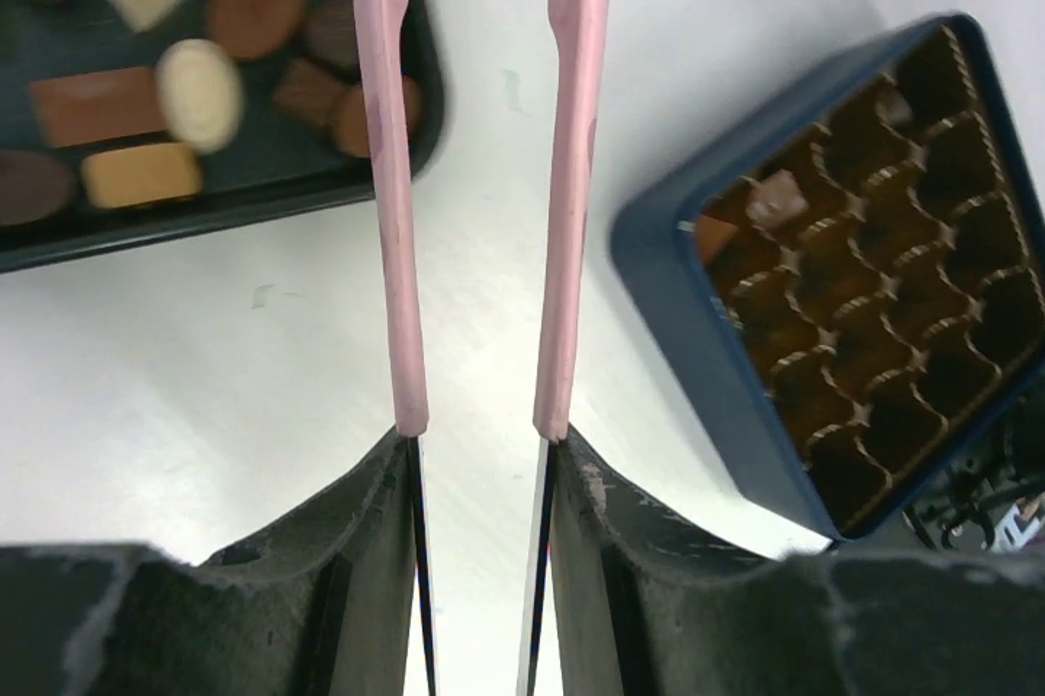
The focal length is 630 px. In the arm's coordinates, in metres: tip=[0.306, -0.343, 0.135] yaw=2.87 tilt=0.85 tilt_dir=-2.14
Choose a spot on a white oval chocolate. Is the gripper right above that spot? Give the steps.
White oval chocolate: at (198, 73)
Going straight down, the gripper lands at: (395, 372)
Offset right in the image ≈ -0.069 m
Offset up in the image ≈ 0.110 m
Image right, in the arm's axes = (cos(yaw), sin(yaw)) = (cos(2.87), sin(2.87)) = (-0.963, 0.268)
Image up, in the arm's axes = (-sin(yaw), cos(yaw)) = (-0.268, -0.963)
Move = offset right * image right + offset up * image up = -0.069 * (-0.963, 0.268) + 0.110 * (-0.268, -0.963) = (0.037, -0.124) m
New position = tip + move = (0.306, -0.343) + (0.037, -0.124) = (0.343, -0.467) m
Distance to move = sqrt(0.037^2 + (-0.124)^2) = 0.129 m
Lined up (within 0.02 m)? 0.129 >= 0.02, so no
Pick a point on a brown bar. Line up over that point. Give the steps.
Brown bar: at (95, 108)
Going straight down, the gripper lands at: (395, 372)
Offset right in the image ≈ -0.101 m
Offset up in the image ≈ 0.095 m
Image right, in the arm's axes = (cos(yaw), sin(yaw)) = (cos(2.87), sin(2.87)) = (-0.963, 0.268)
Image up, in the arm's axes = (-sin(yaw), cos(yaw)) = (-0.268, -0.963)
Move = offset right * image right + offset up * image up = -0.101 * (-0.963, 0.268) + 0.095 * (-0.268, -0.963) = (0.072, -0.119) m
New position = tip + move = (0.306, -0.343) + (0.072, -0.119) = (0.378, -0.462) m
Distance to move = sqrt(0.072^2 + (-0.119)^2) = 0.139 m
Lined up to begin with (within 0.02 m)? 0.139 >= 0.02, so no
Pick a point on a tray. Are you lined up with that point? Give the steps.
Tray: at (873, 312)
Going straight down, the gripper lands at: (395, 372)
Offset right in the image ≈ 0.219 m
Offset up in the image ≈ 0.023 m
Image right, in the arm's axes = (cos(yaw), sin(yaw)) = (cos(2.87), sin(2.87)) = (-0.963, 0.268)
Image up, in the arm's axes = (-sin(yaw), cos(yaw)) = (-0.268, -0.963)
Move = offset right * image right + offset up * image up = 0.219 * (-0.963, 0.268) + 0.023 * (-0.268, -0.963) = (-0.217, 0.037) m
New position = tip + move = (0.306, -0.343) + (-0.217, 0.037) = (0.089, -0.306) m
Distance to move = sqrt((-0.217)^2 + 0.037^2) = 0.220 m
Lined up (within 0.02 m)? 0.220 >= 0.02, so no
